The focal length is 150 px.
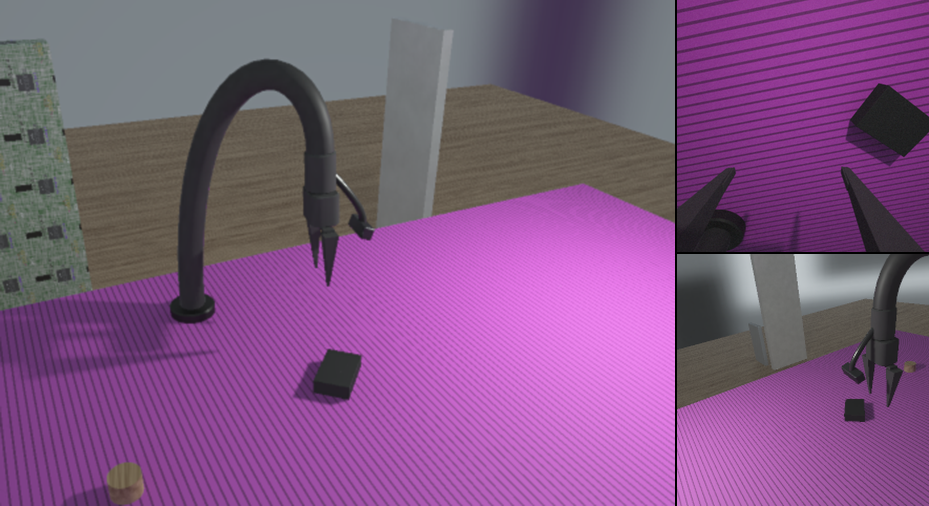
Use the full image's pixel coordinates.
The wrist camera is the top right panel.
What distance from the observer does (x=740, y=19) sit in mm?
177

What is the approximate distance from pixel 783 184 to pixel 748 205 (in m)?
0.08

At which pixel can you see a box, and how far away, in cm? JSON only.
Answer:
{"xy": [892, 120], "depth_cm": 20.2}

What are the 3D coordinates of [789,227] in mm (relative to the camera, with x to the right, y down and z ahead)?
(-27, 206, 313)

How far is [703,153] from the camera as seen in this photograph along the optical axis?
24.2 centimetres

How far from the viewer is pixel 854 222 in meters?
0.31

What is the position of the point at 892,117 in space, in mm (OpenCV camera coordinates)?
(119, -12, 200)

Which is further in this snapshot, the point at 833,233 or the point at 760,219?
the point at 833,233

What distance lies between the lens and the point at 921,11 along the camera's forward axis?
7.06 inches

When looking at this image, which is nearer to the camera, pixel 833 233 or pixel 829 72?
pixel 829 72

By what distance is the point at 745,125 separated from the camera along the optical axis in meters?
0.23

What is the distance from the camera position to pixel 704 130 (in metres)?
0.23

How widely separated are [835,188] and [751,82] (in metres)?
0.23

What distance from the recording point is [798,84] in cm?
20.7

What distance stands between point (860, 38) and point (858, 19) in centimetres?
2.1

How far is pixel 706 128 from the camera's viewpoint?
0.23 m

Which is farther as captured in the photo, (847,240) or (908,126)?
(847,240)

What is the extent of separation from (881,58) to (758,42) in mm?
159
